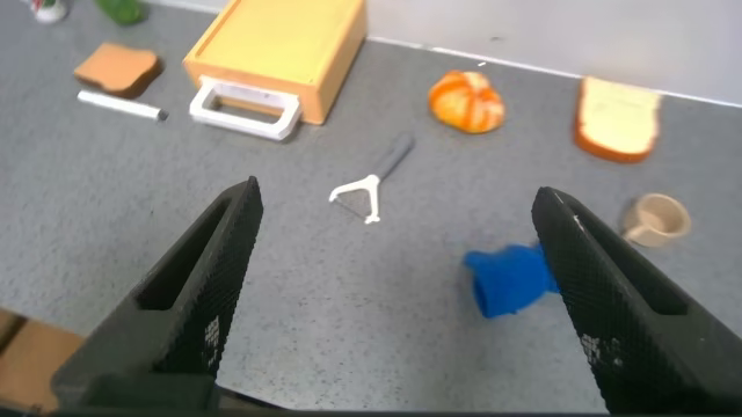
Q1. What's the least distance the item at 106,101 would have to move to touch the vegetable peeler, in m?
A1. About 0.286 m.

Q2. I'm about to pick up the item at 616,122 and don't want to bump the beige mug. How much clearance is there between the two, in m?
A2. About 0.067 m.

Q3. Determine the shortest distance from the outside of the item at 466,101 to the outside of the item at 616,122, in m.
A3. About 0.097 m.

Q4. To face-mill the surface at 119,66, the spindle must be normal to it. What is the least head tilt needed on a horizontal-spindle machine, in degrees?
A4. About 89°.

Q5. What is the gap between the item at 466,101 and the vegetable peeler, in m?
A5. About 0.048 m.

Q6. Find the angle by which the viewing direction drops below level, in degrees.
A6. About 62°.

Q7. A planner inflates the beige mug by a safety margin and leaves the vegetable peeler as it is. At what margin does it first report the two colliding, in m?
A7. About 0.273 m.

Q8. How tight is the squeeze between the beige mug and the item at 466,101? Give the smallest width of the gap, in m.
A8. About 0.189 m.

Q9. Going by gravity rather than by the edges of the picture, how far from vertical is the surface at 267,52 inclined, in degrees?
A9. About 89°.

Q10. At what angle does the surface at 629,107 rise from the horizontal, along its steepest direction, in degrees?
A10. About 0°.

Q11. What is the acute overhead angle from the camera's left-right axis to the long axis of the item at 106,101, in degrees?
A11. About 17°.

